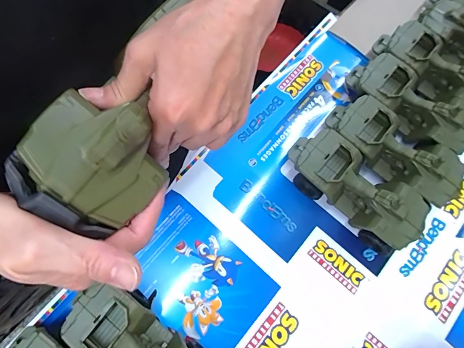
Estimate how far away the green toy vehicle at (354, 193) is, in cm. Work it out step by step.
Opposite edges: (295, 143), (421, 236)
Physical size ≈ 21.6 cm
Size in the image = sqrt((421 - 295)^2 + (236 - 143)^2) = 157 px
Focal length ≈ 330 px
Depth = focal length * physical size / size in the image = 330 * 21.6 / 157 = 45.4 cm
